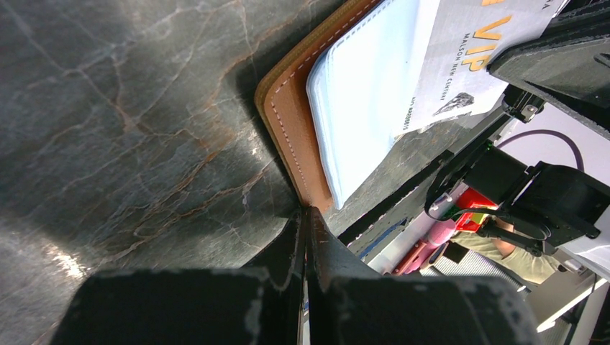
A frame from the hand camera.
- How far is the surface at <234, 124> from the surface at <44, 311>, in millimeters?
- 67 mm.
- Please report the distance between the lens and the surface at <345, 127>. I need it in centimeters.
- 10.9 cm.
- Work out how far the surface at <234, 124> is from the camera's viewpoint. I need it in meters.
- 0.084 m.
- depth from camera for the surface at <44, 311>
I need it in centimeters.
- 7.8 cm.
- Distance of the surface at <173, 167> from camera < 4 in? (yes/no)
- Yes.
